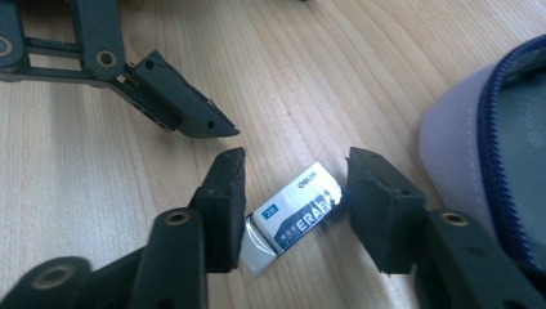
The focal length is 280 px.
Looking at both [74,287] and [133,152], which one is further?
[133,152]

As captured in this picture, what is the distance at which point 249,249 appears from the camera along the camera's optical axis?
0.093 m

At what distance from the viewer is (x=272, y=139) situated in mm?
121

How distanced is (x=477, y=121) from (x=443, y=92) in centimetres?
5.6

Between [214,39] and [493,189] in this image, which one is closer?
[493,189]

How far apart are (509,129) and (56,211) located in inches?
7.07

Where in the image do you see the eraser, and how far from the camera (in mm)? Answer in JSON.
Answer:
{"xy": [296, 216], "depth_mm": 96}

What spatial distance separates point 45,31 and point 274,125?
0.134 meters

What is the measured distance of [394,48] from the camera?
0.459 ft

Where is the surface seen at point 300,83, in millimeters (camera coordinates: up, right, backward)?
(34, 13, -132)

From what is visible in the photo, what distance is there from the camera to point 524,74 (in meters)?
0.116

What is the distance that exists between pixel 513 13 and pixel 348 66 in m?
0.097

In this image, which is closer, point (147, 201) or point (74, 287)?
point (74, 287)

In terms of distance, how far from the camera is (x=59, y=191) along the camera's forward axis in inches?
4.45

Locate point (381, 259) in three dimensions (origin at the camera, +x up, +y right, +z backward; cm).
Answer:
(-2.7, 2.8, -7.2)

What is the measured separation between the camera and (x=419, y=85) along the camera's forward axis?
131 millimetres

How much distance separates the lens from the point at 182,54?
5.53 inches

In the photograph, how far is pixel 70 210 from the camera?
110 mm
